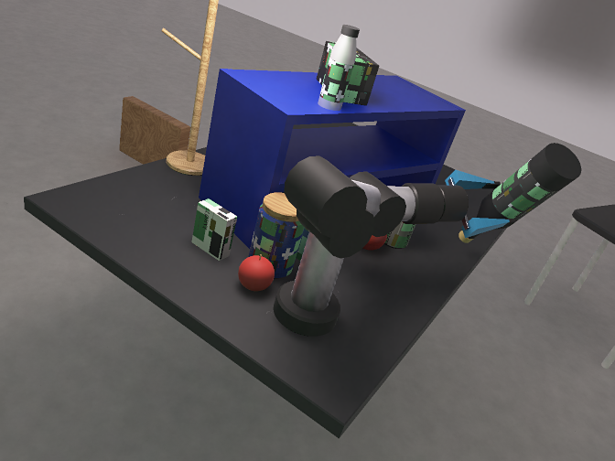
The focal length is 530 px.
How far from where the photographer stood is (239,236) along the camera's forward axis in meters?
1.034

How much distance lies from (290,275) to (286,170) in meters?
0.198

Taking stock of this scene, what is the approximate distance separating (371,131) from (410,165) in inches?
7.19

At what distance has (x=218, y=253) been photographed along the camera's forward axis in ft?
3.122

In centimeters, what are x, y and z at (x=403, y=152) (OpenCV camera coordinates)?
(22.4, -18.4, 124.6)

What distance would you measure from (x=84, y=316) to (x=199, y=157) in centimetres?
68.3

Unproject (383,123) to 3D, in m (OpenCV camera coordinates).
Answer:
(0.192, -0.272, 1.355)

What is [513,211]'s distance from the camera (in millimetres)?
1015

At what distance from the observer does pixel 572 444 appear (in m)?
1.648

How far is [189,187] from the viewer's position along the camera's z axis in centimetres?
116.2

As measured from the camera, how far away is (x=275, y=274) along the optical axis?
0.942m

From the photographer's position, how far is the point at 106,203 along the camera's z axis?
1026 mm

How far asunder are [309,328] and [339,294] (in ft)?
0.479

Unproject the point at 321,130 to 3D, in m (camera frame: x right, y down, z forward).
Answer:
(0.033, -0.234, 1.237)

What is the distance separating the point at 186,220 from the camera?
1.043 m

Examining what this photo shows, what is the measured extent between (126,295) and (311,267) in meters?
1.097

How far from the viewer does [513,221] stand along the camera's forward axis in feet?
3.362

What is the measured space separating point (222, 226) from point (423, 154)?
1.889 ft
